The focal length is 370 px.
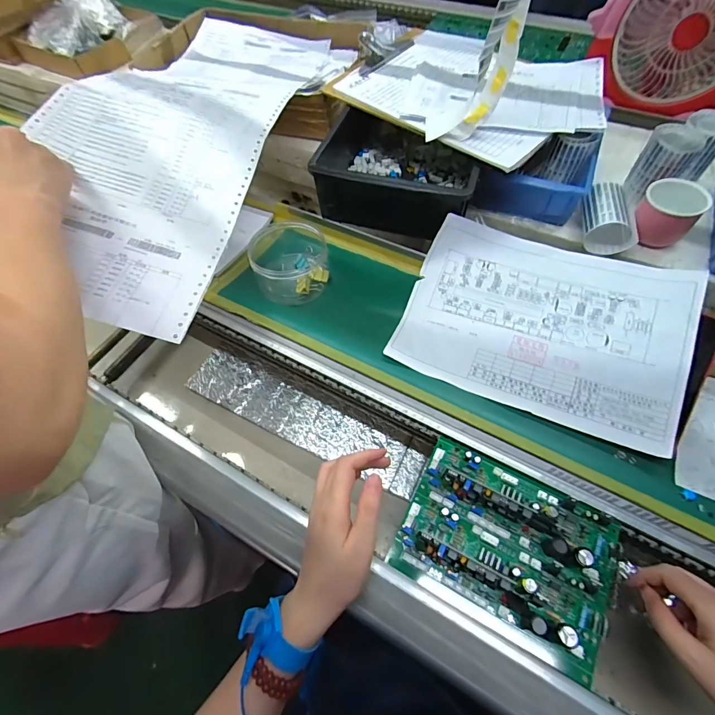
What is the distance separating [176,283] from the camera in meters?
0.37

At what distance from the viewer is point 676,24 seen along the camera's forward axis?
0.54 metres

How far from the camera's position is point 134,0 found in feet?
3.35

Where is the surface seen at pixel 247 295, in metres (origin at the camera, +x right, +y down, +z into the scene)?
(-0.146, -0.082, 0.493)

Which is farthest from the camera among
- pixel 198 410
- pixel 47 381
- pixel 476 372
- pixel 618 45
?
pixel 618 45

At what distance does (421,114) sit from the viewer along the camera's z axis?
0.46 meters

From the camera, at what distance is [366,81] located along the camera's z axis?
51.3 centimetres

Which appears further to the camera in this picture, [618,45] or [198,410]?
[618,45]

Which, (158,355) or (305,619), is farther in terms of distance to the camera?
(158,355)

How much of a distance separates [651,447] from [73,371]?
1.542ft

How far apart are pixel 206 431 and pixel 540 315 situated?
44.8 centimetres

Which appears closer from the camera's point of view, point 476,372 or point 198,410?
point 476,372

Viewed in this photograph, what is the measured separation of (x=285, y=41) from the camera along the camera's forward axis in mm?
683

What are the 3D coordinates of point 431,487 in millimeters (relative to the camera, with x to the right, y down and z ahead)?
(73, 129, 367)

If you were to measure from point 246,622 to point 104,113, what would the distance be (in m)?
0.55

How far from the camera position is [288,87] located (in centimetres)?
52.9

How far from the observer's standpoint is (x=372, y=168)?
0.55 m

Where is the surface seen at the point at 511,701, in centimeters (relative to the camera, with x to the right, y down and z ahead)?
(11.6, 25.8, 27.8)

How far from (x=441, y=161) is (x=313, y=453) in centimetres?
45.8

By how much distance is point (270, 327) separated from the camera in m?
0.45

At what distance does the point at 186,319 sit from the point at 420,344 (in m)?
0.26

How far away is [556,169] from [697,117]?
0.17 m

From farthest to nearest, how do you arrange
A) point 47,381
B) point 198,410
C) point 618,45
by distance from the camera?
point 618,45
point 198,410
point 47,381
